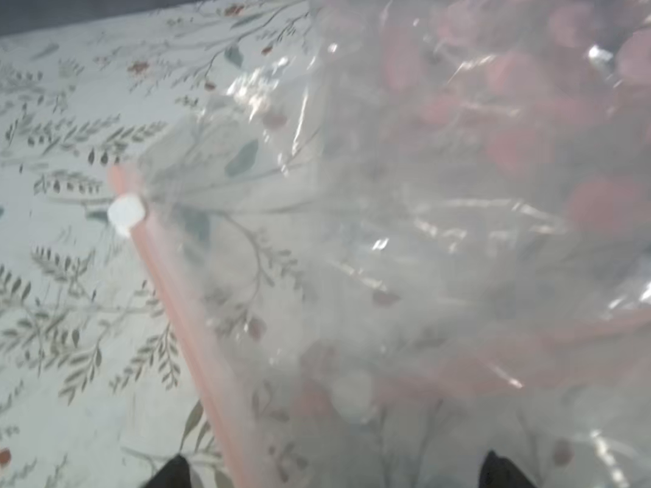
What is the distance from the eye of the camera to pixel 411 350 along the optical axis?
0.17 metres

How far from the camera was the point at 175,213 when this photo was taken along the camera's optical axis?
222mm

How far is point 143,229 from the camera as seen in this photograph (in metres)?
0.22

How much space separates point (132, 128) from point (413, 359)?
0.737 ft

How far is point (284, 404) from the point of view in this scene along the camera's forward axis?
6.24 inches

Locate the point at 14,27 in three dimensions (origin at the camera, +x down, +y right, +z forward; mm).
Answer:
(-191, -293, 402)

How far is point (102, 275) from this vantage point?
20.4 centimetres

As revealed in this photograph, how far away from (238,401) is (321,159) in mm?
131

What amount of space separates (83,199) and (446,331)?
207 mm

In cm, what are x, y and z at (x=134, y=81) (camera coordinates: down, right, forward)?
(-11.0, -13.8, 30.6)

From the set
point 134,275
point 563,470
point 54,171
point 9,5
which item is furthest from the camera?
point 9,5

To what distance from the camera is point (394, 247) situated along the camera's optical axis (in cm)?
19.5

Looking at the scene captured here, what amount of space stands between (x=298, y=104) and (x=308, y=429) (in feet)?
0.63

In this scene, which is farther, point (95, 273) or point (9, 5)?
point (9, 5)

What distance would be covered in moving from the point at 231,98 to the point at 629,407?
0.27 metres

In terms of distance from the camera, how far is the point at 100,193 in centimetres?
23.9

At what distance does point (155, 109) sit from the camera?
0.927 ft

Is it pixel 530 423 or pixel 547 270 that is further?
pixel 547 270

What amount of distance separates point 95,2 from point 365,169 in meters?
0.34

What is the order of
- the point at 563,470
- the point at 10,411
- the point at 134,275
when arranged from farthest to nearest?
1. the point at 134,275
2. the point at 10,411
3. the point at 563,470

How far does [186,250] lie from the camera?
0.21 metres

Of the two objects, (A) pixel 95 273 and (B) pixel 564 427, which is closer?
(B) pixel 564 427

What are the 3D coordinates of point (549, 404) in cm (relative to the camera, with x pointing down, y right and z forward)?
(5.6, 8.4, 14.8)
